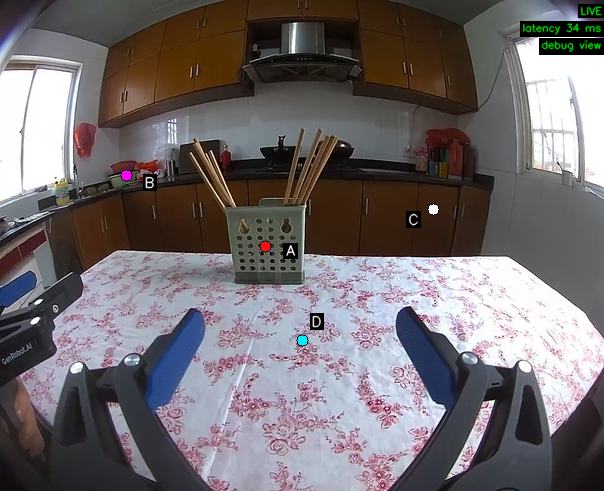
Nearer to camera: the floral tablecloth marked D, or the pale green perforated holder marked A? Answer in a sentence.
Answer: The floral tablecloth sits closer.
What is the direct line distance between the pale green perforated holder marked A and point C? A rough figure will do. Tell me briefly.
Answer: Approximately 1.5 m.
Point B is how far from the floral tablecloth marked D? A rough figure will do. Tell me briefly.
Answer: Around 2.3 m.
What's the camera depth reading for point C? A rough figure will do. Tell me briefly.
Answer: Roughly 1.5 m from the viewpoint.
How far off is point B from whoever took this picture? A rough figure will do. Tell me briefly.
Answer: Roughly 1.7 m.
